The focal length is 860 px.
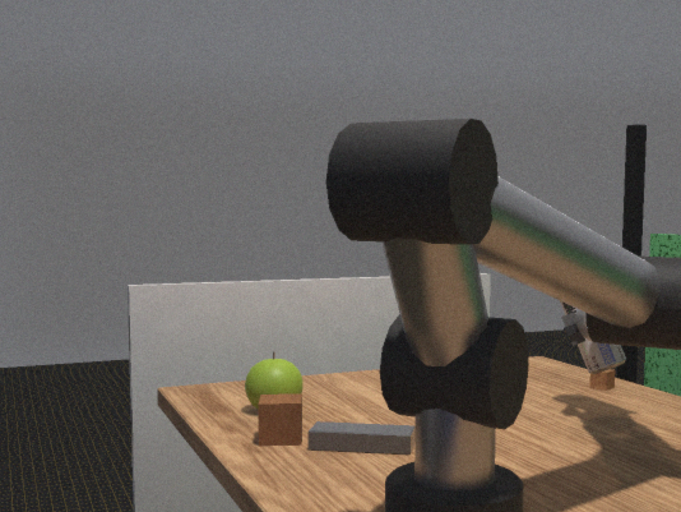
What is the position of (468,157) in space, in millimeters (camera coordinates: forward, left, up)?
(645, -96, 74)

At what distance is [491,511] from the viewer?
0.72 metres

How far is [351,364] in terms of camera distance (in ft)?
5.48

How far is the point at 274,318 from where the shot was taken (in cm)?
160.9

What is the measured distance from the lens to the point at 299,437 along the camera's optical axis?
3.311 ft

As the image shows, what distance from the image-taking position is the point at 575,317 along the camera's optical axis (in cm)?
108.9

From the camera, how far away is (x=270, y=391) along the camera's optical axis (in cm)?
113.4

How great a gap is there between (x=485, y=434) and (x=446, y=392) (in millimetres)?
58

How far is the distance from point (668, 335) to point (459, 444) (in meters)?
0.27

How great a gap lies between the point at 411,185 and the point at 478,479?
0.920 feet

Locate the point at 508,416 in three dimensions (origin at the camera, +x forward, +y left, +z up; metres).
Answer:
(0.742, -0.147, -0.141)

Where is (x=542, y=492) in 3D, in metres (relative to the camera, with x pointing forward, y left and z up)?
(0.835, -0.201, -0.235)

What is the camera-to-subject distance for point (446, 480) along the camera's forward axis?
74.1cm

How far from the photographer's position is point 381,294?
168.6 cm

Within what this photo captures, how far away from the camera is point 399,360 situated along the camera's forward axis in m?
0.75
